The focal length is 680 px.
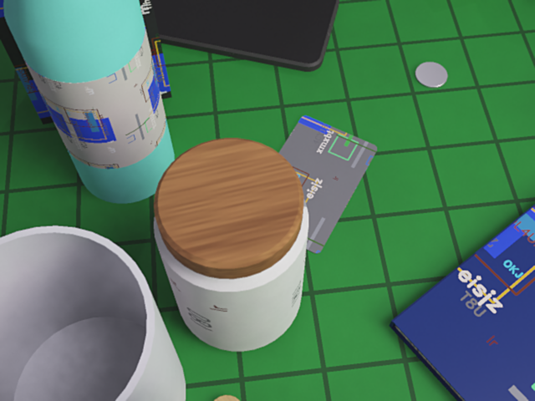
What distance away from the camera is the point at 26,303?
32.9 centimetres

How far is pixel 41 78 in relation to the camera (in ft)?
1.05

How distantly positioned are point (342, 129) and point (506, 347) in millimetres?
167

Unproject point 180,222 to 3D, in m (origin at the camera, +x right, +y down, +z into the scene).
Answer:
(-0.036, 0.009, 0.282)

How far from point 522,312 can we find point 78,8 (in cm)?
27.3

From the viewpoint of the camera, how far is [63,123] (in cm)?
34.9

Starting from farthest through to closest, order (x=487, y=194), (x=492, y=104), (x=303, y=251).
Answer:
(x=492, y=104) > (x=487, y=194) > (x=303, y=251)

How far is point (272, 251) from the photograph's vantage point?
10.88 inches

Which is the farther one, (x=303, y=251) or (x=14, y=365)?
(x=14, y=365)

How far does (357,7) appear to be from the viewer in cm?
49.3

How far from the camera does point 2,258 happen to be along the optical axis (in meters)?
0.29

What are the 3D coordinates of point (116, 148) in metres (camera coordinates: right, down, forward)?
(-0.081, -0.028, 0.364)

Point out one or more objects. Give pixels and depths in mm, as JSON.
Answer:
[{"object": "jar", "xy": [233, 241], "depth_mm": 278}]

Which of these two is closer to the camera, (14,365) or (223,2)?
(14,365)

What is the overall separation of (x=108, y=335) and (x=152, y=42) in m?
0.17

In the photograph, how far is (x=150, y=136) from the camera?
374mm

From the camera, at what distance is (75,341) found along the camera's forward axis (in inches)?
14.50

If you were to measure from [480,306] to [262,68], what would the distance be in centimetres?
21.3
